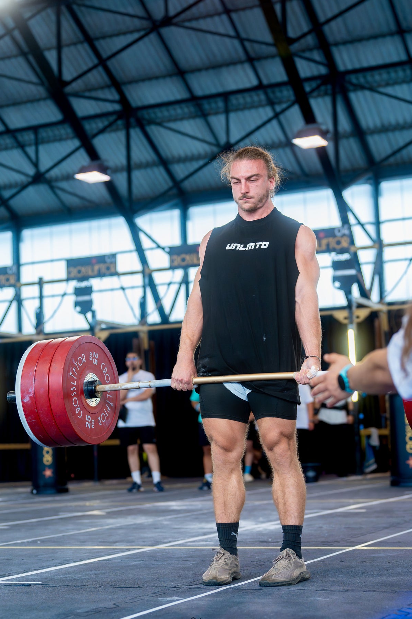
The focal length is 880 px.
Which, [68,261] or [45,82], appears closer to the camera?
[68,261]

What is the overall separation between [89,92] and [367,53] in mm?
4595

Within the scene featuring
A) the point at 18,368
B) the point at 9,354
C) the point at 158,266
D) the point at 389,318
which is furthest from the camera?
the point at 158,266

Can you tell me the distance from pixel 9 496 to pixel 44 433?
6.03 meters

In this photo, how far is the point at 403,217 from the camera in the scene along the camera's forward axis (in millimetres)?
14645

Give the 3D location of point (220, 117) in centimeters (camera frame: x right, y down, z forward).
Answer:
(24, -321, 1471)

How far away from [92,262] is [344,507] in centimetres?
628

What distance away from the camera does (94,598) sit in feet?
8.78

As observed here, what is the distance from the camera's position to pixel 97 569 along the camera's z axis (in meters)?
3.32

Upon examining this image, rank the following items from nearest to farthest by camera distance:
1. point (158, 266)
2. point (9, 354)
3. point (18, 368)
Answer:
point (18, 368) → point (9, 354) → point (158, 266)

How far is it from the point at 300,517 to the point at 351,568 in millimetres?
323

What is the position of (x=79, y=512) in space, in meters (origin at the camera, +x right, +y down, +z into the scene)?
(-0.91, 1.46, 6.30)

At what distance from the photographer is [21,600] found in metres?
2.70

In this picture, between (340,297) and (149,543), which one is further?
(340,297)

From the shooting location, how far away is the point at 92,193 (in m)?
16.3

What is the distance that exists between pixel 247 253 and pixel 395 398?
5.36 metres

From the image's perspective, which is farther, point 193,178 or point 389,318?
point 193,178

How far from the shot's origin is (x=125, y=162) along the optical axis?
1567cm

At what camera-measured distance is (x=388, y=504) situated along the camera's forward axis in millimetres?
6026

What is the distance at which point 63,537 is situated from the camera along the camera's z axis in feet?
15.1

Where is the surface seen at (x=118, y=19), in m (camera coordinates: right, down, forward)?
(-1.33, -4.42, 13.41)

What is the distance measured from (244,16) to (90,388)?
1049cm

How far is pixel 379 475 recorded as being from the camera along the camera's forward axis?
10.9 m
